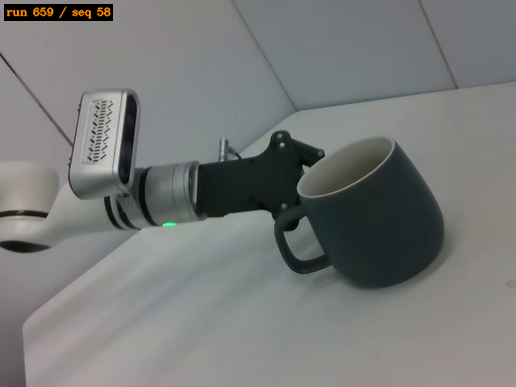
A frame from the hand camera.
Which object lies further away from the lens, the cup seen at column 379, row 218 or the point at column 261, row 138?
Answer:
The more distant is the point at column 261, row 138.
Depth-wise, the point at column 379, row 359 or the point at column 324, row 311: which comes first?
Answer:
The point at column 379, row 359 is the nearer one.
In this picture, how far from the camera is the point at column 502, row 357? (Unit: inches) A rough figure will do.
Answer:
Maybe 10 in.
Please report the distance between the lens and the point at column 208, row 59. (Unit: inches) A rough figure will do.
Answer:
Approximately 34 in.
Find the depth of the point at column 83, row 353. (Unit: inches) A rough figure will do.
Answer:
Looks like 22 in.
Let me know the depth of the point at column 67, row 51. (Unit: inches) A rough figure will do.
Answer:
The camera is 30 in from the point at column 67, row 51.
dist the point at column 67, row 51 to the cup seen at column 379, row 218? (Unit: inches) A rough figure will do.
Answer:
It's about 24 in.
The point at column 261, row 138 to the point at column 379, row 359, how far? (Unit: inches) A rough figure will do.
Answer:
About 26 in.
